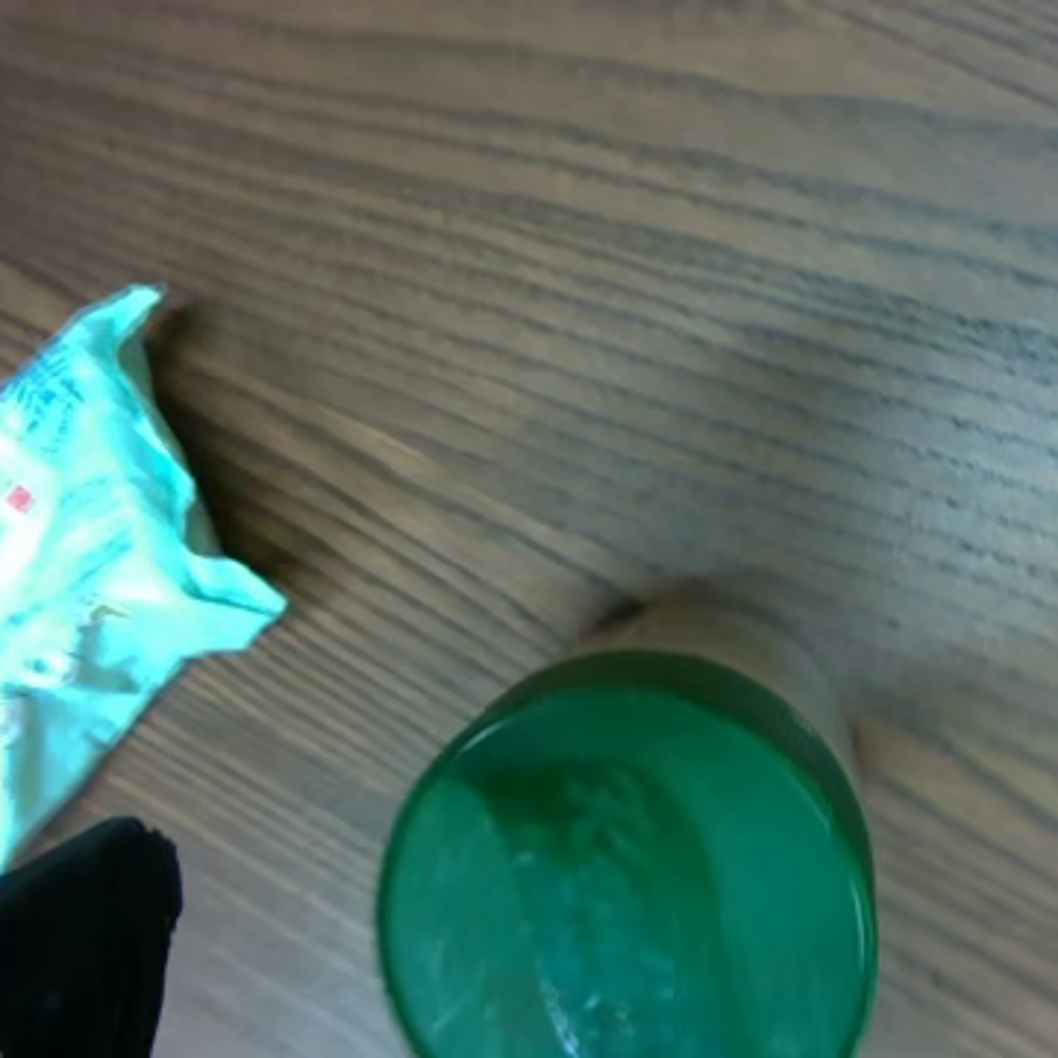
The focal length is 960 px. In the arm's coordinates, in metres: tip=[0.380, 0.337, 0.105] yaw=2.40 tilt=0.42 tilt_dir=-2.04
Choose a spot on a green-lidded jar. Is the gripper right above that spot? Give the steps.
Green-lidded jar: at (630, 877)
Spot straight below the gripper: (683, 812)
Error right in the image ≈ -0.007 m
Error up in the image ≈ -0.007 m
Image right, in the arm's axes = (cos(yaw), sin(yaw)) = (cos(2.40), sin(2.40)) = (-0.737, 0.675)
Image up, in the arm's axes = (-sin(yaw), cos(yaw)) = (-0.675, -0.737)
Move = error right × image right + error up × image up = -0.007 × (-0.737, 0.675) + (-0.007) × (-0.675, -0.737) = (0.010, 0.000) m
Goal = tip + move = (0.380, 0.337) + (0.010, 0.000) = (0.390, 0.337) m
Distance to move = √(0.010² + 0.000²) = 0.010 m
Lined up (within 0.02 m)? 0.010 < 0.02, so yes
